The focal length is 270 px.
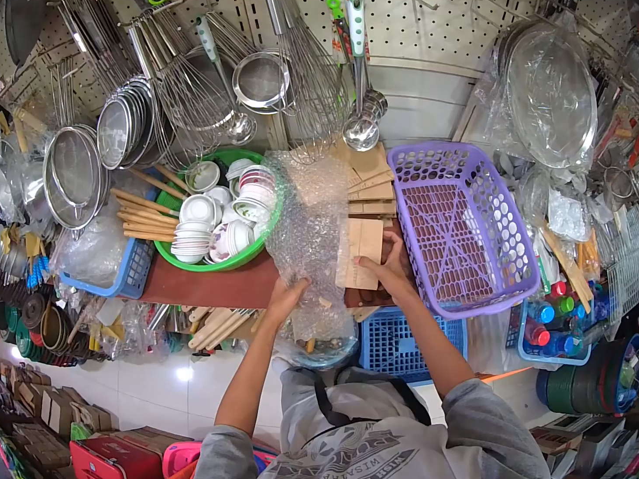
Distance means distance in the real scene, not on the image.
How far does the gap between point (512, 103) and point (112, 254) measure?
3.236 ft

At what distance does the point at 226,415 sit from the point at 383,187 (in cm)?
54.3

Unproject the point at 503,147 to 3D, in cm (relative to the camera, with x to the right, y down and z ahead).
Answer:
(35.7, -17.5, 40.5)

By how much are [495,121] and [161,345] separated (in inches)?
52.20

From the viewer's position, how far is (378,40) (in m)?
0.399

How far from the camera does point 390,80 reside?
54.5 cm

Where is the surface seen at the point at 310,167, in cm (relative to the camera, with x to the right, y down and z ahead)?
(-1.8, -15.4, 56.1)

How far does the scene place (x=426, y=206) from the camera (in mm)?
726

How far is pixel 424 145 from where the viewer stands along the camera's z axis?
2.200 feet

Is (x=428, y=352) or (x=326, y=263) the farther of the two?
(x=326, y=263)

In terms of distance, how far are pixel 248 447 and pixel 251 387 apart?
0.111 m

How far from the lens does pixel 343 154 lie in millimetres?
595

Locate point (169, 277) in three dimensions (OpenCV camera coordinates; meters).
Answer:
(-0.417, 0.109, 0.662)

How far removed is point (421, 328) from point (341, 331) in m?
0.539

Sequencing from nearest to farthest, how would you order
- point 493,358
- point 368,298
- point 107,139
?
point 107,139 < point 368,298 < point 493,358

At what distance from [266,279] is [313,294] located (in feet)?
0.477

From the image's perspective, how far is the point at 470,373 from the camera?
1.228 ft

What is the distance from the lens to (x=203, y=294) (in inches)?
25.67

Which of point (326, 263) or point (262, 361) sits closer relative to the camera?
point (262, 361)

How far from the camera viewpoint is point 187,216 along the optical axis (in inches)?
21.23

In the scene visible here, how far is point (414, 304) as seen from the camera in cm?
45.1

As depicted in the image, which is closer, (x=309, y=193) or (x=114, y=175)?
(x=309, y=193)

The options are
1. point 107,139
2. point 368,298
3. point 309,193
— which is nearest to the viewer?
point 107,139
